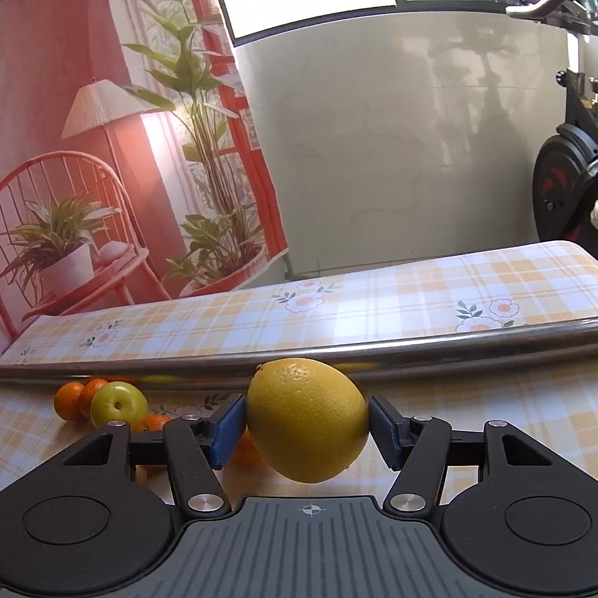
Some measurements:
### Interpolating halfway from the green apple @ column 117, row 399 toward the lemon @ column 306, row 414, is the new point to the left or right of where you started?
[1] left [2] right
[2]

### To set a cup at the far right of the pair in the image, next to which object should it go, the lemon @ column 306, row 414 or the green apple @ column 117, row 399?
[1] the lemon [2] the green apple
[1]

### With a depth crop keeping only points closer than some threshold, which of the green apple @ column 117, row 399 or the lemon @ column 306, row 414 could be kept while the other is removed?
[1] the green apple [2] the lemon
[2]

